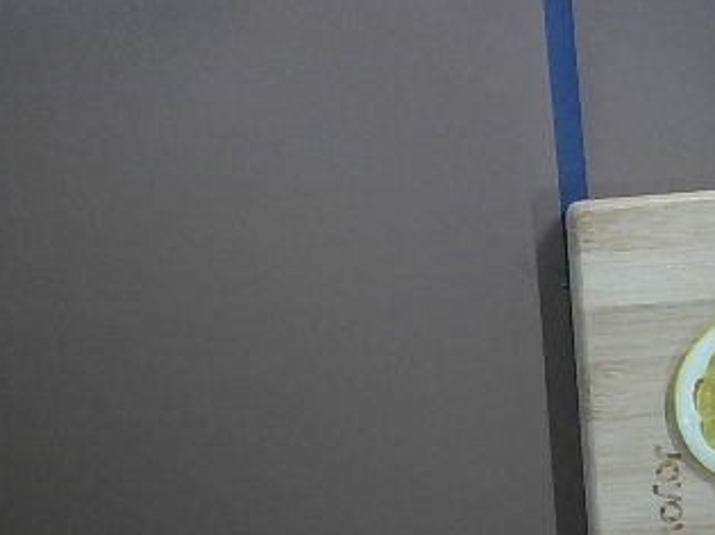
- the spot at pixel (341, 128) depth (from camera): 37.4 cm
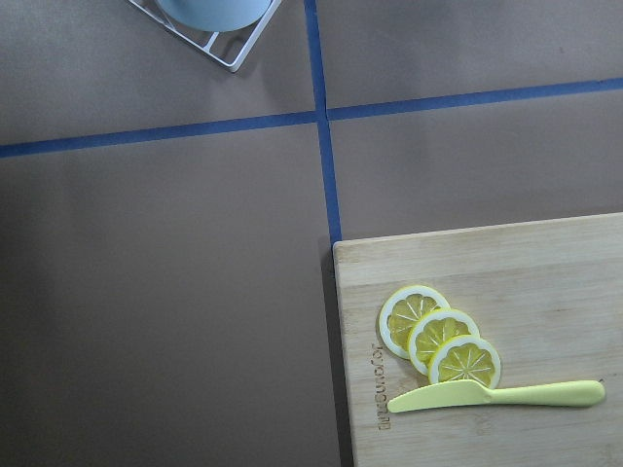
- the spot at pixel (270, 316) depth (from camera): 38.2 cm
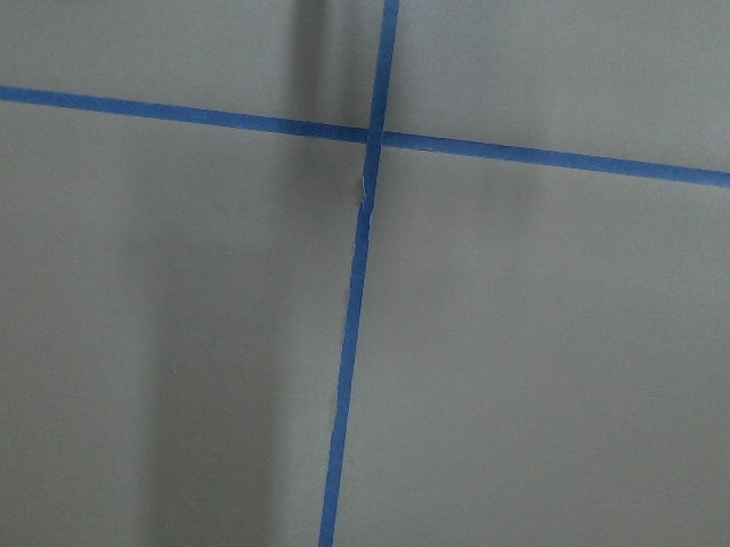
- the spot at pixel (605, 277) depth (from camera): 36.2 cm
